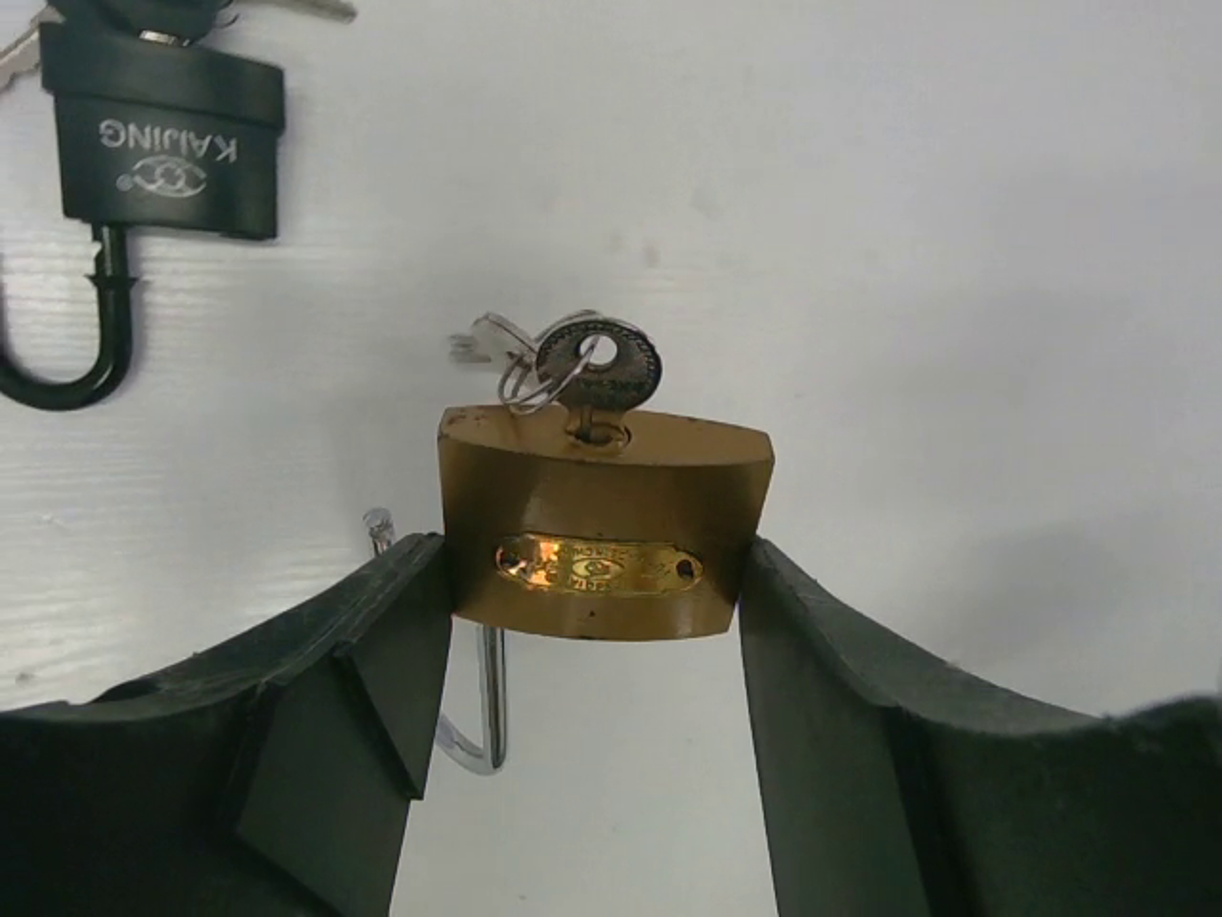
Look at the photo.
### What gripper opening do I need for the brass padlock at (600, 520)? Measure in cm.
5.7 centimetres

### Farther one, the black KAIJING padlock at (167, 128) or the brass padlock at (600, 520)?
The black KAIJING padlock

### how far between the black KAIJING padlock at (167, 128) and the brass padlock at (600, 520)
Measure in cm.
16.7 centimetres

